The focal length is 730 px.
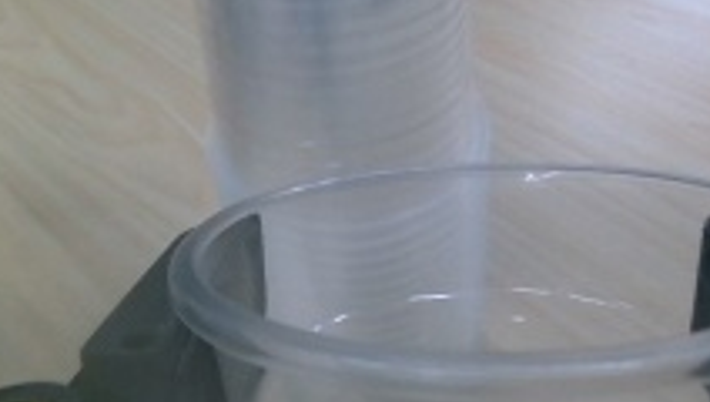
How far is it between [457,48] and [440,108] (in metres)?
0.014

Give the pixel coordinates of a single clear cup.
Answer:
[514,303]

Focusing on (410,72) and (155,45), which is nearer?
(410,72)

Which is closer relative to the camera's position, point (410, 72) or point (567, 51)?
point (410, 72)

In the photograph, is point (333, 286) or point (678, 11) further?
point (678, 11)

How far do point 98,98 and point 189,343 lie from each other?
1.059ft

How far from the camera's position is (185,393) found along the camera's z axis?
7.5 cm

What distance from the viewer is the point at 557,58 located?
364mm

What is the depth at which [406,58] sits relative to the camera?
14.6cm

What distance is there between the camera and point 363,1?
0.448 ft

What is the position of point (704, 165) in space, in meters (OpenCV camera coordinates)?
(0.147, -0.015, 0.295)

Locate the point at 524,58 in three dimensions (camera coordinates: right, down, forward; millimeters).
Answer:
(86, -72, 366)

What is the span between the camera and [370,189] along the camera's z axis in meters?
0.128

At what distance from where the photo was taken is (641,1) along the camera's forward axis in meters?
0.398

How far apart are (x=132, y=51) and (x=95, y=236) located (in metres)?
0.143

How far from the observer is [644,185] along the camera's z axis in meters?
0.114

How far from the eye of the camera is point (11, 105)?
0.378 meters

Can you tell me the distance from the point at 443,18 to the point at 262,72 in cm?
3.8
